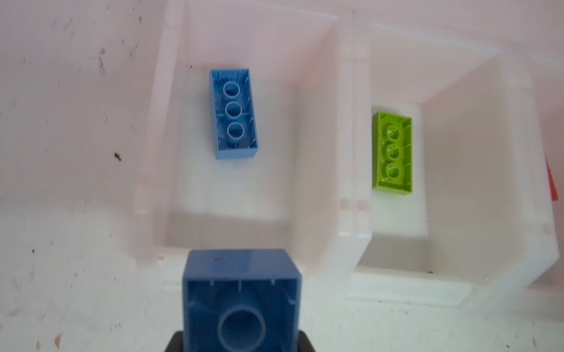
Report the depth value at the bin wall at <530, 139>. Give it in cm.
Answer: Maybe 22.8 centimetres.
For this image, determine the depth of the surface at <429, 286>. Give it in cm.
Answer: Close to 22.3 centimetres.
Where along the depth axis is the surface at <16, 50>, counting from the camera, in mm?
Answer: It's 214 millimetres away.
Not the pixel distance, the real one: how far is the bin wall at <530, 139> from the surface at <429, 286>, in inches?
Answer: Somewhere around 4.5 inches.
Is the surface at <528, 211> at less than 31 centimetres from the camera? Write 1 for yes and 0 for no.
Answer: 1
